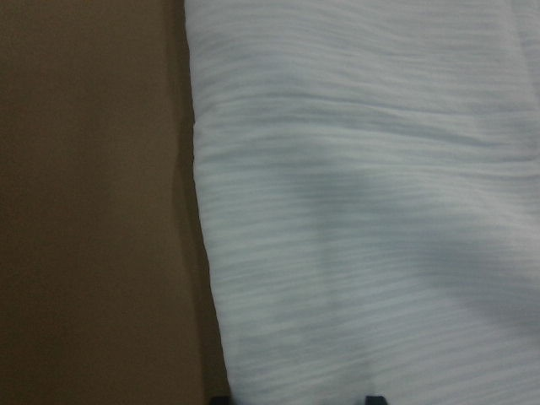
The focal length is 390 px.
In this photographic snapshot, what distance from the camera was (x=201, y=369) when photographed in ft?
0.530

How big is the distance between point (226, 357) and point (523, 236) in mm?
142

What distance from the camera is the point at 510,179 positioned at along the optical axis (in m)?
0.191

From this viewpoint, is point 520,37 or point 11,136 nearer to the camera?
point 11,136

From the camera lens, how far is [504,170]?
193 millimetres

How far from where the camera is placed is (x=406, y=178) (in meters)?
0.177

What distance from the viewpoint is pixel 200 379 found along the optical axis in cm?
16.1

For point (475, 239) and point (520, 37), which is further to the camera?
point (520, 37)

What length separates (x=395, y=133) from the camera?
184 millimetres

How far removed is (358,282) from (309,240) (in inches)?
1.13

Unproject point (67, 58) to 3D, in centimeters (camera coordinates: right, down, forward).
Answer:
(-9.4, -6.8, 18.2)

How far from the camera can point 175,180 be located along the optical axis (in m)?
0.176

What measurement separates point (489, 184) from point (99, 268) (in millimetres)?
183

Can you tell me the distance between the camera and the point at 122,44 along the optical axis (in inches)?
7.32

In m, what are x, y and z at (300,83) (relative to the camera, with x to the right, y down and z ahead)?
(0.013, -0.054, 0.174)

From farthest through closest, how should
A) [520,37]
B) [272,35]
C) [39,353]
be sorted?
1. [520,37]
2. [272,35]
3. [39,353]

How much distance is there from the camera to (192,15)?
0.184 metres

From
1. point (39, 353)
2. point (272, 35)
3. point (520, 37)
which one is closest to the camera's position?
point (39, 353)

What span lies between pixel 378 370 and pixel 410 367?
0.58 inches

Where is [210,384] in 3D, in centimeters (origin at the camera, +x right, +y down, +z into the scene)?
(-2.5, 7.4, 16.1)

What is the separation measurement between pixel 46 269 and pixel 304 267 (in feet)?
0.354

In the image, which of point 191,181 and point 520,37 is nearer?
point 191,181

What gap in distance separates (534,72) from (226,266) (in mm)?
187
